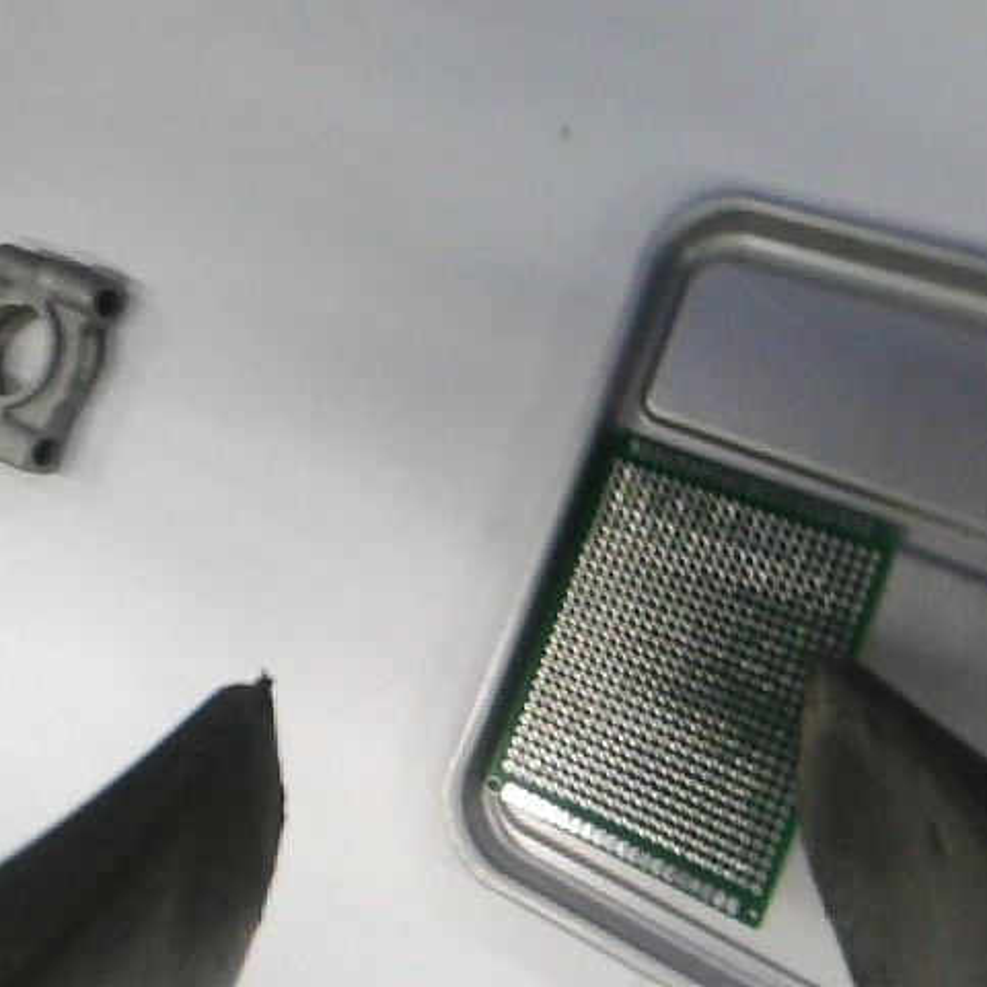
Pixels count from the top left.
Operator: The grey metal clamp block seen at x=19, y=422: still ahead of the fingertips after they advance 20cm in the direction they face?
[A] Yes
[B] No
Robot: [B] No
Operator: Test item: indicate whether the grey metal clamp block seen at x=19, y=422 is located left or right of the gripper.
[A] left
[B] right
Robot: [A] left
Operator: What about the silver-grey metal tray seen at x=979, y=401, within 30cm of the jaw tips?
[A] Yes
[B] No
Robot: [A] Yes
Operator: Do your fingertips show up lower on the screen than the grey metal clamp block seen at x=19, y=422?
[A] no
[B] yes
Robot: [B] yes
